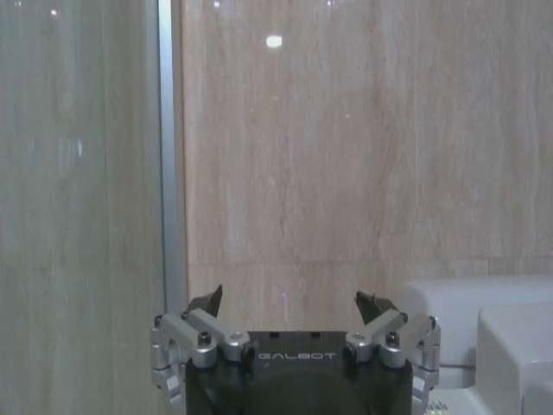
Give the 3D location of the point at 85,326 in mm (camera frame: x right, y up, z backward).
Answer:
(-367, -159, -513)

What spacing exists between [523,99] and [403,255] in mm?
309

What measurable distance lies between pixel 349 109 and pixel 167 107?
33.1cm

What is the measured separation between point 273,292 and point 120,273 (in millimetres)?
285

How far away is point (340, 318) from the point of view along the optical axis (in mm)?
516

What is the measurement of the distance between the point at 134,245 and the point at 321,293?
1.156 ft

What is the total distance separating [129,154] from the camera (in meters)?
0.51

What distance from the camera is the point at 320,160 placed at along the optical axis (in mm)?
520

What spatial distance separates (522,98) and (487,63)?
80 millimetres

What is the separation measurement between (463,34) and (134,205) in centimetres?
65.4

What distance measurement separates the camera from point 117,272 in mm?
510

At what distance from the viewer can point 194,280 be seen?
1.720 ft

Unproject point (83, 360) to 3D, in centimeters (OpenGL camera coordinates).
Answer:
(-37.0, -20.6, -51.2)

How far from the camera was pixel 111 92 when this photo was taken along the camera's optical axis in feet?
1.66

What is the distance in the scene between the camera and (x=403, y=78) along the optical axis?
20.21 inches

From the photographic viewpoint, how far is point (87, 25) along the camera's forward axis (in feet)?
1.65

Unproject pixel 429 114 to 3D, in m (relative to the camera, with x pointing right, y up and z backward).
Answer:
(0.277, 0.138, -0.512)

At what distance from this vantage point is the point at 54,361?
1.678 ft
